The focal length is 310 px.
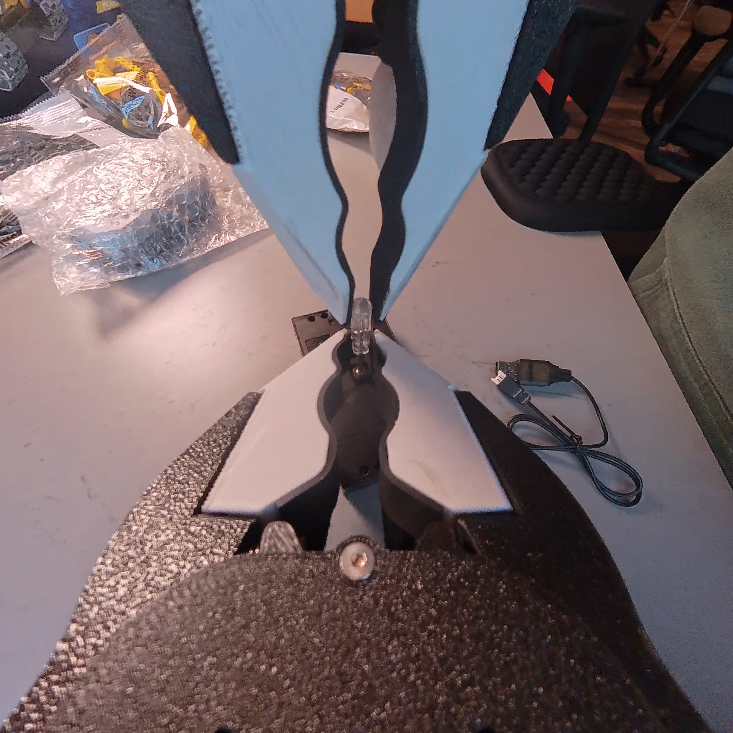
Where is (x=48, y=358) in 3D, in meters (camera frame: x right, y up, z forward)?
(-0.196, 0.005, 0.190)

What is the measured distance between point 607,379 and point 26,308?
0.394 m

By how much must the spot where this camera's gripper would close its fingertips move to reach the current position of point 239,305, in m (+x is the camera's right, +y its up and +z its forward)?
(-0.091, 0.029, 0.067)

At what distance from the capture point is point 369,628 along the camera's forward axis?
45mm

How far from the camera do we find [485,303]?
23.5cm

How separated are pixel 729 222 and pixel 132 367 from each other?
37.9 cm

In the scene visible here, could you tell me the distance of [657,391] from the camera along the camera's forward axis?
0.206 m

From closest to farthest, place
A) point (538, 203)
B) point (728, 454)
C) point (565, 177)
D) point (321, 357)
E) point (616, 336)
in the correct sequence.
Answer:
point (321, 357) < point (728, 454) < point (616, 336) < point (538, 203) < point (565, 177)

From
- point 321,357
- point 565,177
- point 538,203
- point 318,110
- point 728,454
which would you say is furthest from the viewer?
point 565,177

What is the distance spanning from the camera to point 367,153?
0.324m

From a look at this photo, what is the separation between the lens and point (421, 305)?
0.230 metres

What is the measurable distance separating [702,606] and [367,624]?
0.683 ft

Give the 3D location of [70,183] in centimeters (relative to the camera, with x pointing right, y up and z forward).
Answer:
(-20.0, 12.4, 20.8)

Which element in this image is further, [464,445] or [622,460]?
[622,460]

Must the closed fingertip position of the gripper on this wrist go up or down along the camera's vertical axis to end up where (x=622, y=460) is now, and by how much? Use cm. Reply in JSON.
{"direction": "down", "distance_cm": 7.0}

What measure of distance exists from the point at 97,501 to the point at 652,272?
0.404 m

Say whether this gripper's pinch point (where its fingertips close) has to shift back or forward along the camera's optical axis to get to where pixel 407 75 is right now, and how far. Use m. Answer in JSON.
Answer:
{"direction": "back", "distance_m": 0.085}

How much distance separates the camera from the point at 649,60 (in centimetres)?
245.9

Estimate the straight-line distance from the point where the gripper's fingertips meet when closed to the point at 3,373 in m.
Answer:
0.219

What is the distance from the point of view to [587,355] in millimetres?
217

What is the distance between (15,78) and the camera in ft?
1.023

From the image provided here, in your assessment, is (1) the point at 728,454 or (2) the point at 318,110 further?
(1) the point at 728,454

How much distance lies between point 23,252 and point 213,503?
299 millimetres

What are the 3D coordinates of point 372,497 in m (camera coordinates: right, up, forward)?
(0.003, -0.070, 0.164)

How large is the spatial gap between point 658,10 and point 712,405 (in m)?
4.579

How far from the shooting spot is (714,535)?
0.541 feet

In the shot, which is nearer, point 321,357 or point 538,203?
point 321,357
